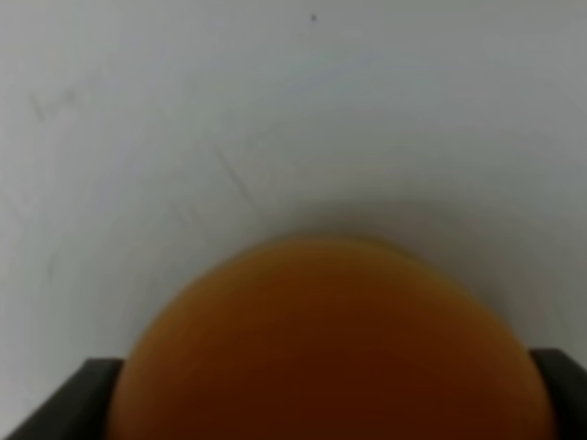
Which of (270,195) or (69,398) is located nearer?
(69,398)

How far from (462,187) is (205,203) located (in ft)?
0.143

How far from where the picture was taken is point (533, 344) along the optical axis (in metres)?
0.138

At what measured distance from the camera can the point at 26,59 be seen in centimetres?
12.8

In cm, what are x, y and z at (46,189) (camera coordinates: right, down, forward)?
(-4.1, -0.5, 13.1)

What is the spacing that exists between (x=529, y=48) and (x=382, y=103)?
0.026 meters

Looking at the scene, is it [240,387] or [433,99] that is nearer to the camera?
[240,387]

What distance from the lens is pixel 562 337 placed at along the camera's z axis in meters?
0.139

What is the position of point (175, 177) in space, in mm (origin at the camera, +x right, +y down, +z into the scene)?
(-20, -7, 132)

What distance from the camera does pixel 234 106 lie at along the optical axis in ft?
0.429

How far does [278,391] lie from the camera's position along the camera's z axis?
3.76 inches

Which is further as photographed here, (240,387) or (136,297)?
(136,297)

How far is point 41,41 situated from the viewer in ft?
0.419

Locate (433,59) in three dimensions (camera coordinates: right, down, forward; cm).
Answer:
(2.3, -2.7, 13.1)

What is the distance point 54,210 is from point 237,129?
0.033m

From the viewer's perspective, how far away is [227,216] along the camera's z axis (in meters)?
0.133

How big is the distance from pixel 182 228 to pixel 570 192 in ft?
0.217

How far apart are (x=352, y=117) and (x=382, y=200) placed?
1.5 centimetres

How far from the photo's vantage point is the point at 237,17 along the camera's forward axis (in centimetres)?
12.9

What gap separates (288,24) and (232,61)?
0.44 inches

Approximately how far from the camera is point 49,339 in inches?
5.31
